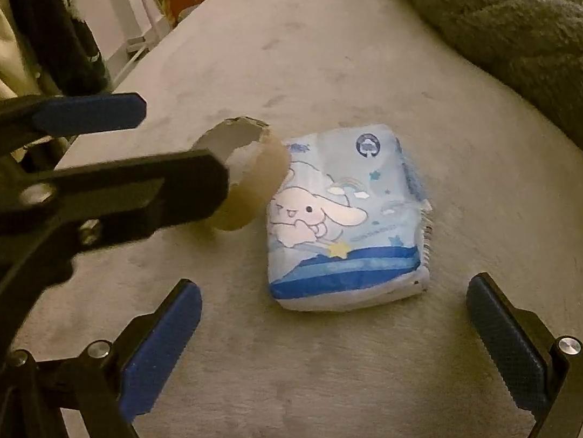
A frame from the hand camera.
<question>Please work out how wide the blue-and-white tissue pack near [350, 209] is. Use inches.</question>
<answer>2.3</answer>
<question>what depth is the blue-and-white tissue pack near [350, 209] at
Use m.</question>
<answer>0.120</answer>
